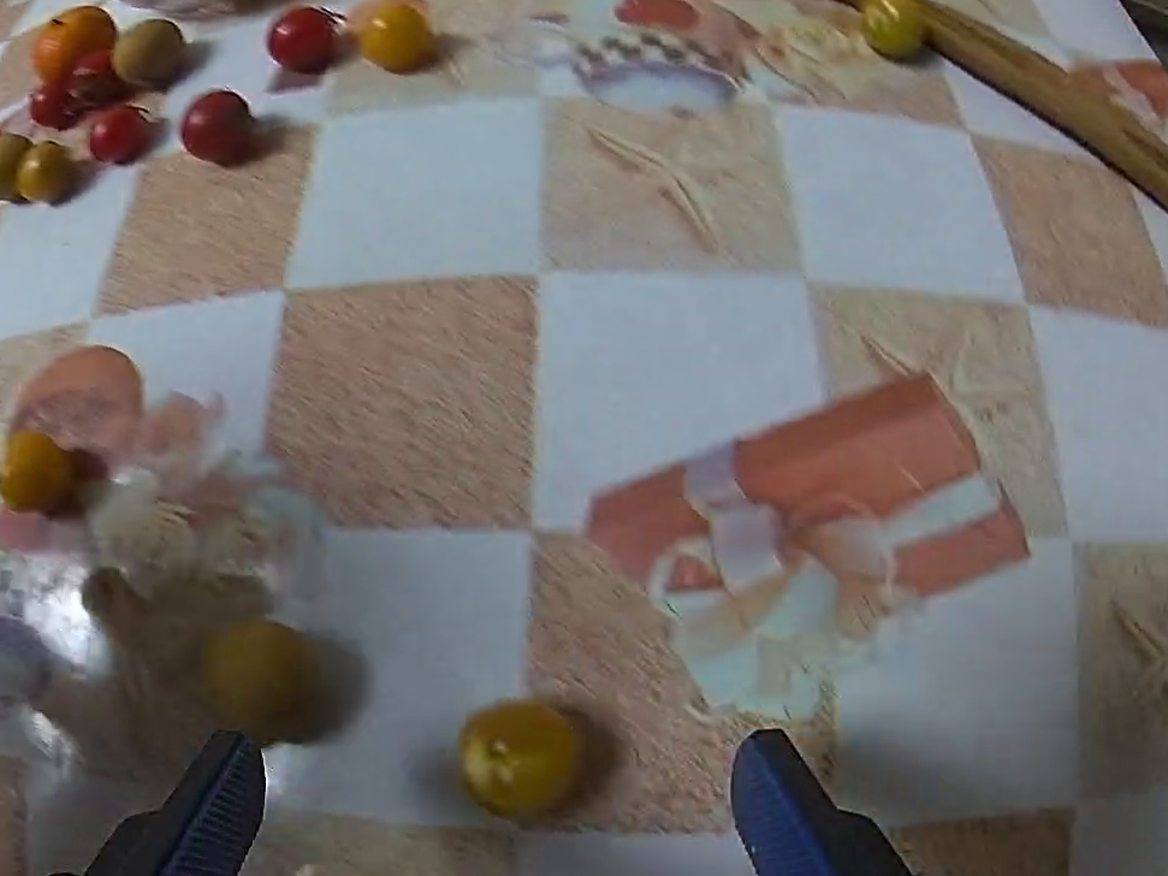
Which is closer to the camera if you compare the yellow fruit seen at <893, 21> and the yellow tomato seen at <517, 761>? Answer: The yellow tomato.
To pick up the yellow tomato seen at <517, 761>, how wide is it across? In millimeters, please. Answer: 22 millimeters.
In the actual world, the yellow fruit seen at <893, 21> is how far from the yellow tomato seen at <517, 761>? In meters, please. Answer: 0.233 meters.
